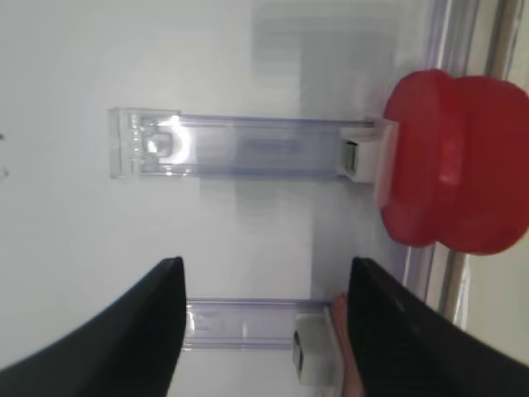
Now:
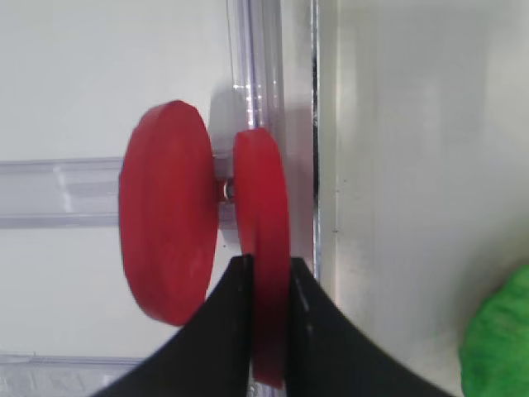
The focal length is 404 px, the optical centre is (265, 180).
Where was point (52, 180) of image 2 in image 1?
[236, 135]
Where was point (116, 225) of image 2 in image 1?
[285, 177]
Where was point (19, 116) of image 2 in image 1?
[218, 75]
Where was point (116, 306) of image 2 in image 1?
[269, 250]
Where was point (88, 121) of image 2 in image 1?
[281, 85]
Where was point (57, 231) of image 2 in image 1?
[230, 181]
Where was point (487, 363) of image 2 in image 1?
out of view
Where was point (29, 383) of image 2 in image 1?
hidden
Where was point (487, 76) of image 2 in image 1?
out of view
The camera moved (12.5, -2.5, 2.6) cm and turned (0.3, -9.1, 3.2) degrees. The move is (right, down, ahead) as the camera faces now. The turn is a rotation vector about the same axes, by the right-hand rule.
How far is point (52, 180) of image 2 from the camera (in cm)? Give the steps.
In image 1: (236, 135)
Lens distortion: small
With the camera's turn undone = (236, 135) rotated by (-0.3, 9.1, -3.2) degrees = (298, 137)
Disparity in x = 298 − 52 = 246 px
Pixels from centre = 298 − 265 = 33 px
Depth = (focal length × move right − pixels from centre × move ahead) / disparity = (404 × 12.5 − 33 × 2.6) / 246 = (5050 − 85.8) / 246 = 4964.2 / 246 = 20.2 cm
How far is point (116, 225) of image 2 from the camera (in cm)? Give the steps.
In image 1: (285, 177)
Lens distortion: small
With the camera's turn undone = (285, 177) rotated by (-0.3, 9.1, -3.2) degrees = (350, 176)
Disparity in x = 350 − 116 = 234 px
Pixels from centre = 350 − 265 = 85 px
Depth = (focal length × move right − pixels from centre × move ahead) / disparity = (404 × 12.5 − 85 × 2.6) / 234 = (5050 − 221) / 234 = 4829 / 234 = 20.6 cm
